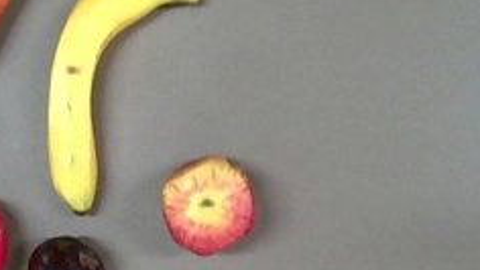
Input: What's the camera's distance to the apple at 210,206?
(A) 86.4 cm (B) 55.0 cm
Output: B
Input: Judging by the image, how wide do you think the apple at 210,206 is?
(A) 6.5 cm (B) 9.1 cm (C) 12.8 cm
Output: A
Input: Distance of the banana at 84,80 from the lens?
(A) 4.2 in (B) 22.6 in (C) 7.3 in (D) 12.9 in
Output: B
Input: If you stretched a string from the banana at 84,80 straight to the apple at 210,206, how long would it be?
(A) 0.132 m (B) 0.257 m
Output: A
